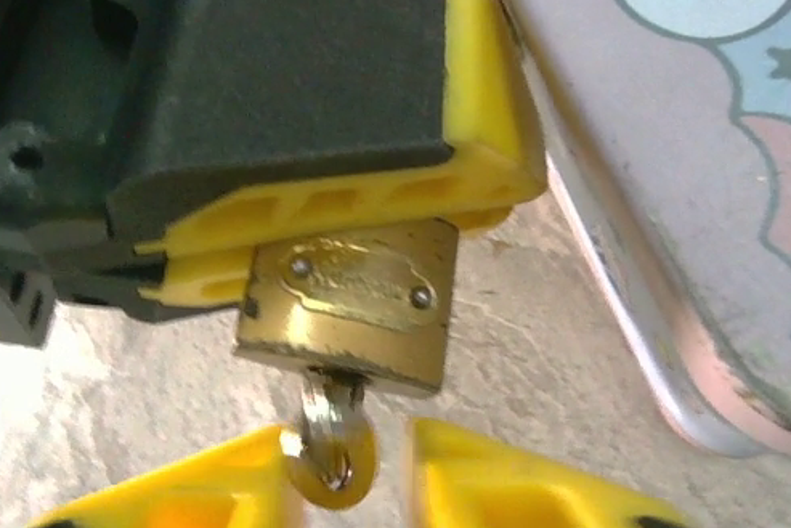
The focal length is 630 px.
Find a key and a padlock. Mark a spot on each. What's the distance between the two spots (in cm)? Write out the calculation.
Key: at (332, 453), depth ≈ 8.5 cm
Padlock: at (347, 308), depth ≈ 8.5 cm
Gap across the image ≈ 2.0 cm
Depth gap = 8.5 - 8.5 = 0.0 cm
Straight-line distance = √(gap across the image² + depth gap²) = √(2.0² + 0.0²) = 2.0 cm
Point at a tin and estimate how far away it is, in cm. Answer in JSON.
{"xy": [734, 71], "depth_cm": 6.6}
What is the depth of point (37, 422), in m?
0.186
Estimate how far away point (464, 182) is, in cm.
8.4
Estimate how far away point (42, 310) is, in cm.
10.7
